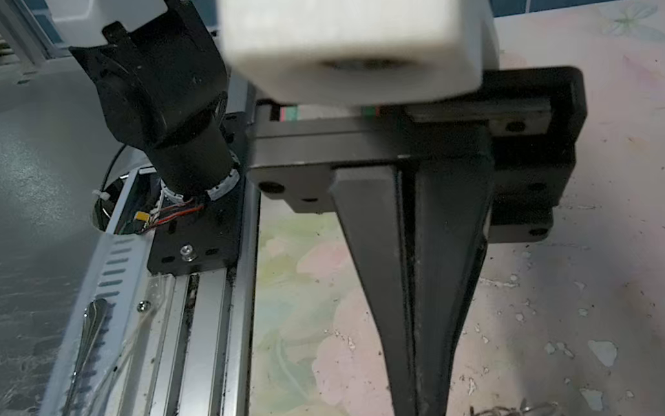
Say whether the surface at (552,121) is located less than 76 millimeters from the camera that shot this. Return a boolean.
False
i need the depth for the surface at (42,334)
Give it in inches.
15.1
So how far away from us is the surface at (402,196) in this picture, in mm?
116
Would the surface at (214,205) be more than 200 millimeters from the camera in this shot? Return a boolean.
True
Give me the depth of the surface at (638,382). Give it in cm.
24.6
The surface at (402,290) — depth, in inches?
4.2
